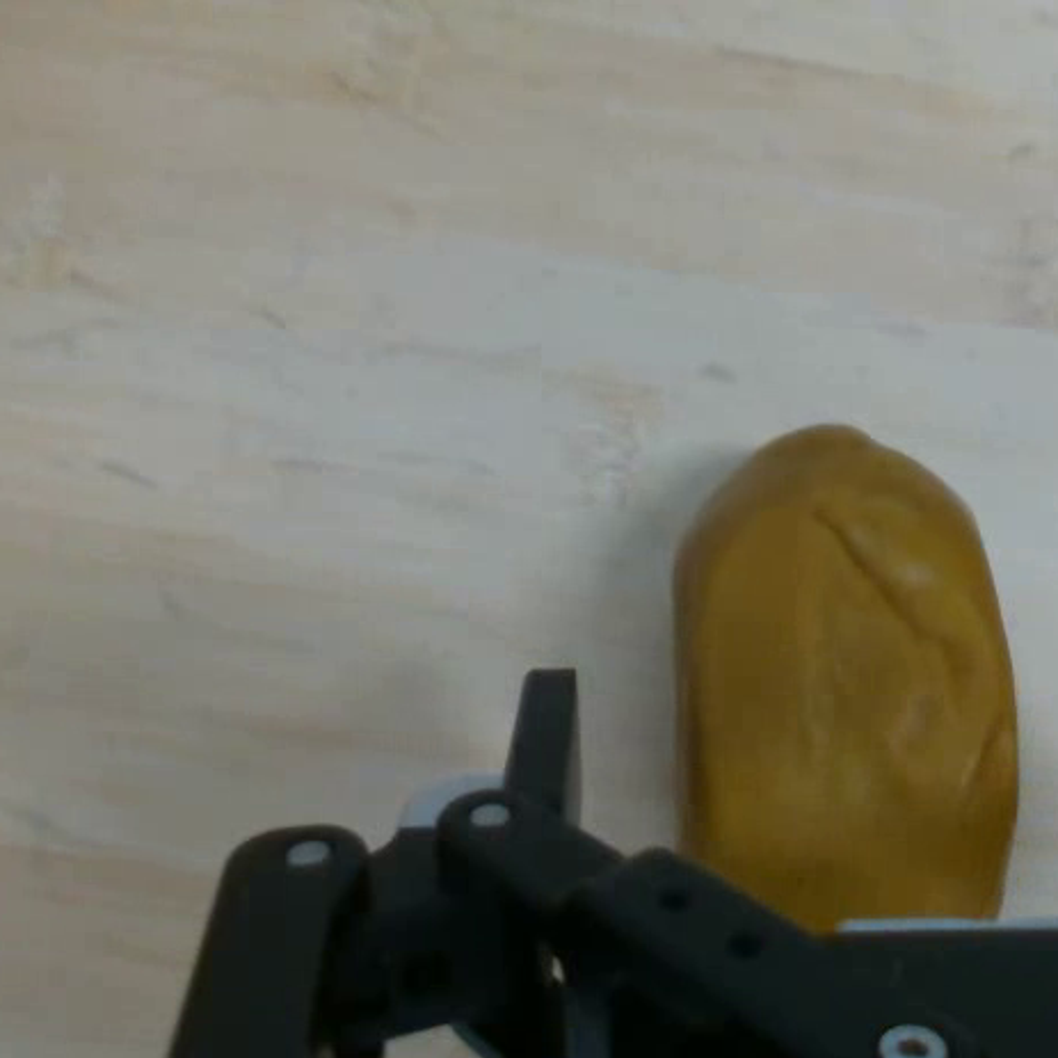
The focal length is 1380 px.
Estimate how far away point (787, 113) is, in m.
0.265
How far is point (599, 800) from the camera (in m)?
0.228
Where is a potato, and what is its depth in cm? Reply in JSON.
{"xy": [846, 672], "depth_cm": 19.1}
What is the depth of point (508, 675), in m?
0.232
